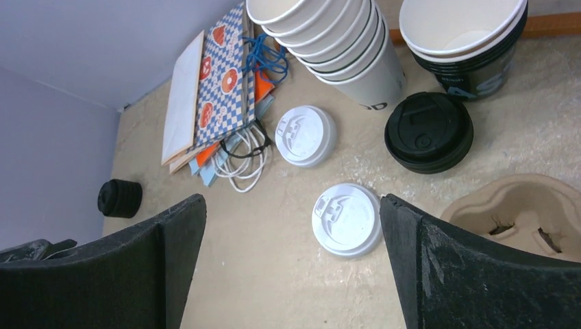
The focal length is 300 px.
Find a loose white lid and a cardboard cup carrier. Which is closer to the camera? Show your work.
Loose white lid: at (347, 217), depth ≈ 35.5 cm
Cardboard cup carrier: at (521, 205), depth ≈ 24.3 cm
Depths: 24.3 < 35.5
Answer: cardboard cup carrier
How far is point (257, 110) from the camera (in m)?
0.521
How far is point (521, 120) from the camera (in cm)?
29.4
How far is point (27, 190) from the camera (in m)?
0.716
